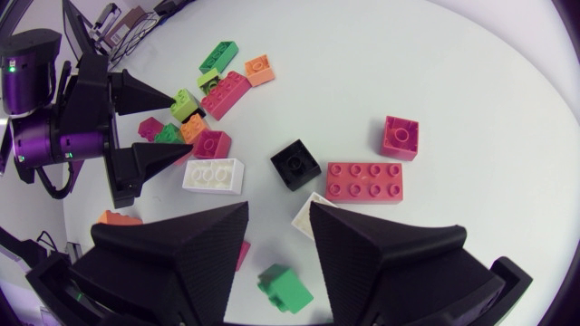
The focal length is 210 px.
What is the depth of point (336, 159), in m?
0.186
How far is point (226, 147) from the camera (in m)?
0.217
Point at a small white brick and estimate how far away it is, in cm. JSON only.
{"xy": [214, 176], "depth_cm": 19.5}
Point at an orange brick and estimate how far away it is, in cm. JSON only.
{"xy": [258, 69], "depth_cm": 23.8}
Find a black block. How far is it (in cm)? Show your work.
Location: (294, 163)
Edges: (280, 175), (311, 155)
Size in pixels = sqrt((311 - 280)**2 + (175 - 155)**2) = 37 px
True size ~ 3.2 cm
Depth = focal length * true size / size in pixels = 210 * 3.2 / 37 = 18.2 cm
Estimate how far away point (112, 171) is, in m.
0.128
